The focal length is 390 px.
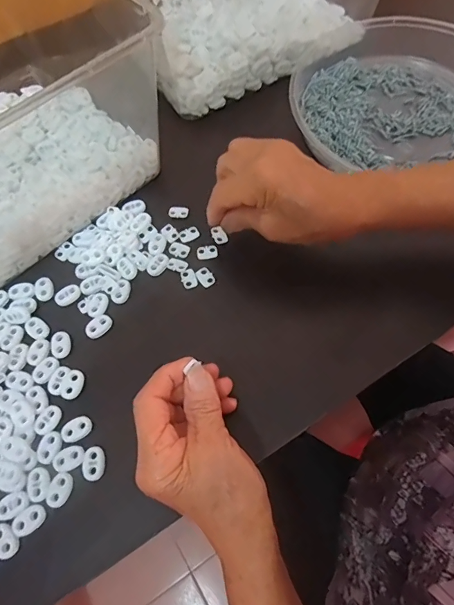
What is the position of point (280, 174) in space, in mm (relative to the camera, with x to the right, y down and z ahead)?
(37, -89, 271)

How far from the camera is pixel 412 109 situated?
1.395 ft

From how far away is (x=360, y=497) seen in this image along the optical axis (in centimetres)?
37.8

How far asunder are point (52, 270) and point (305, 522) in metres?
0.430

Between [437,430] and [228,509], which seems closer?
[228,509]

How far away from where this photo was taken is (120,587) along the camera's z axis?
88.1cm

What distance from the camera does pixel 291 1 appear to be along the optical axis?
1.586ft

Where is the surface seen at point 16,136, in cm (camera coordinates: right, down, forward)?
(-21.6, -17.2, 40.5)

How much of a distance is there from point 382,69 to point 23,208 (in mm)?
415

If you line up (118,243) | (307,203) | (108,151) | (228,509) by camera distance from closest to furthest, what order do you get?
(228,509) < (307,203) < (118,243) < (108,151)

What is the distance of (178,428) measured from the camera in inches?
10.38

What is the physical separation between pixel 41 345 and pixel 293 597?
260 millimetres

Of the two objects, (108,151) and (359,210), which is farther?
(108,151)

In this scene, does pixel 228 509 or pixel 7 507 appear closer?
pixel 228 509

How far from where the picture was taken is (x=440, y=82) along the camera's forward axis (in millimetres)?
435

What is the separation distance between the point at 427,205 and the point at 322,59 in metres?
0.297

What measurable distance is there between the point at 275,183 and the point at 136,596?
998mm

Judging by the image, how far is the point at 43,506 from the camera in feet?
0.897

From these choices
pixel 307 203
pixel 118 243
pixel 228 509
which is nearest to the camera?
pixel 228 509

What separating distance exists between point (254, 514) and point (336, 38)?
505 millimetres

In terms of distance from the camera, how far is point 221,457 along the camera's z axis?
0.752ft

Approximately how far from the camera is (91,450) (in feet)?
0.944

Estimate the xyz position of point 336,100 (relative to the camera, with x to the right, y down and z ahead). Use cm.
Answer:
(12.0, -22.1, 43.0)
